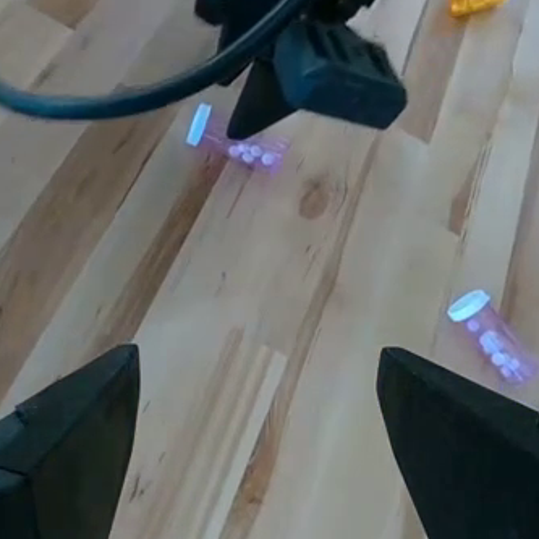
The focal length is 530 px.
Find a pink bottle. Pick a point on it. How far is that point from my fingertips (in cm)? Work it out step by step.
Where the fingertips would meet: at (270, 372), depth ≈ 11.0 cm
Pink bottle: at (471, 311), depth ≈ 34.7 cm
Ahead = object depth - fingertip depth = 34.7 - 11.0 = 23.7 cm
Right of the fingertips ≈ 15.6 cm
Down from the fingertips ≈ 0.1 cm
Total distance = √(ahead² + right² + down²) = √(23.7² + 15.6² + 0.1²) = 28.4 cm
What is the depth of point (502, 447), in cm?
7.0
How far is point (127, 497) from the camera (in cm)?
26.7
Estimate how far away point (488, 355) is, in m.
0.352
